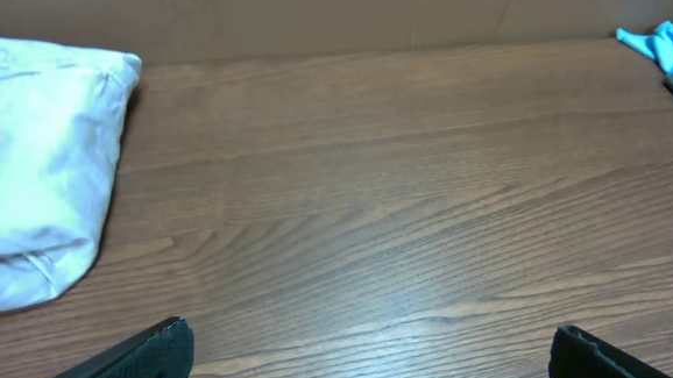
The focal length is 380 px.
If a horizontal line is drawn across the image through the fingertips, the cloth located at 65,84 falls above it.
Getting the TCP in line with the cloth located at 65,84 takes 28.6 centimeters to the left and 2.1 centimeters up.
